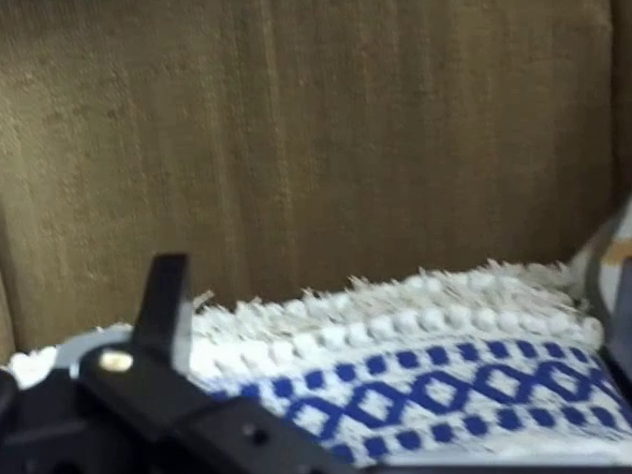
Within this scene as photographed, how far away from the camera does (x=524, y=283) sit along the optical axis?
639mm

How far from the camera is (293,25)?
0.59 m

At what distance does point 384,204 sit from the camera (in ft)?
2.11

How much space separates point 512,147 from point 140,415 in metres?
0.59

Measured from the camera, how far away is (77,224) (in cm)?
61.3

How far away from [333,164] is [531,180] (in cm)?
16.8

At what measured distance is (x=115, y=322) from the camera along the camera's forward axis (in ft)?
2.10

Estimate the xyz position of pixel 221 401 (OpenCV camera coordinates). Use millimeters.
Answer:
(-12, 20, 98)

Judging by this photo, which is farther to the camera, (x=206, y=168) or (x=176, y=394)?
(x=206, y=168)

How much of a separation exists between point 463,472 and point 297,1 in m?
0.53

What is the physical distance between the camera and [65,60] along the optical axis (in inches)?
22.60

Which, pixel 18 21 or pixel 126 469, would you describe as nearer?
pixel 126 469

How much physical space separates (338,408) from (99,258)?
235 millimetres

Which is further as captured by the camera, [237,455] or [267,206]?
[267,206]

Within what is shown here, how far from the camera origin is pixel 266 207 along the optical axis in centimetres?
62.8

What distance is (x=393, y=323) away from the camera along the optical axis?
23.03 inches

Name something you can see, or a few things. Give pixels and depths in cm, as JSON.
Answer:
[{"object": "blue-and-white pillow", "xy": [416, 381], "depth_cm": 53.6}]

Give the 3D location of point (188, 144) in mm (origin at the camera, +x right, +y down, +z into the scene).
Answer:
(-100, -72, 605)
